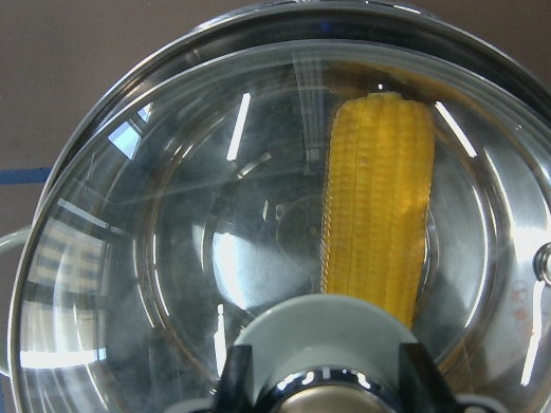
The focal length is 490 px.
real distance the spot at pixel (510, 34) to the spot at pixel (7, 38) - 31.9 centimetres
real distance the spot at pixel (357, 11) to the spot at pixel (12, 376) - 19.2 centimetres
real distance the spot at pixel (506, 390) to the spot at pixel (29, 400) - 20.5 centimetres
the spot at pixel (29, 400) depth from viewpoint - 19.9 centimetres
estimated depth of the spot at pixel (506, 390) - 22.4 centimetres
